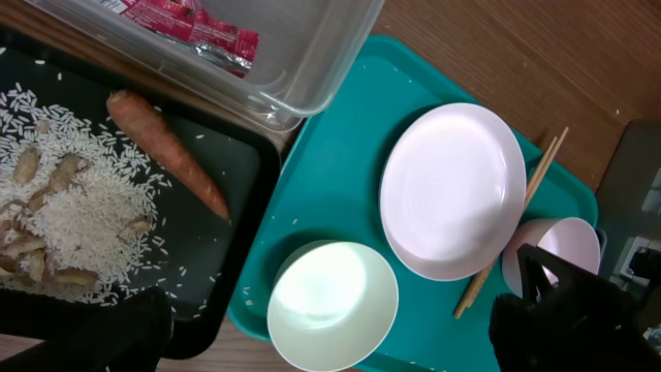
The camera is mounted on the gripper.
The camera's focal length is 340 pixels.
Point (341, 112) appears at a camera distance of 0.317 metres.
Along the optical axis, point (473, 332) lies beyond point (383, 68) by 0.088 metres.
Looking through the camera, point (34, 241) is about 0.239 metres away.
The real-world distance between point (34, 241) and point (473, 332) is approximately 0.448 metres.
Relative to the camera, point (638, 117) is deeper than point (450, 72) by 0.111 metres.
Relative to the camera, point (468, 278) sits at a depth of 0.397 metres.
